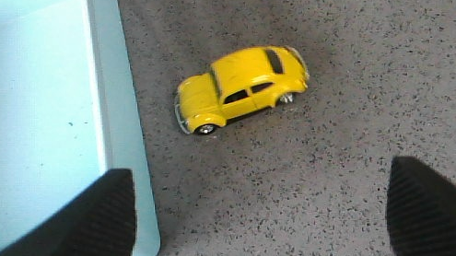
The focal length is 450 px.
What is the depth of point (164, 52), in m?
0.425
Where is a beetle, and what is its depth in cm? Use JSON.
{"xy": [242, 89], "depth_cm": 33.8}
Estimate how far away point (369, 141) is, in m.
0.338
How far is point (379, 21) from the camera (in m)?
0.401
